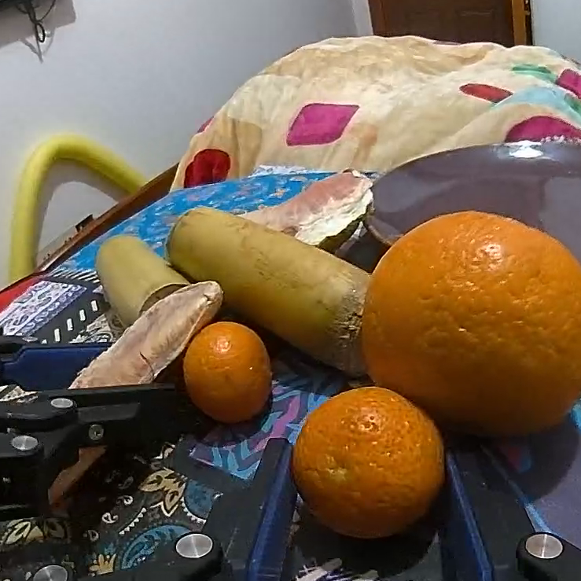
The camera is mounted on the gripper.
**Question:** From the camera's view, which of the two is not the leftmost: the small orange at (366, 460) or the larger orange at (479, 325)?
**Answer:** The larger orange

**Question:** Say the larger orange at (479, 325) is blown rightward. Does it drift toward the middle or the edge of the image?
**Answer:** The edge

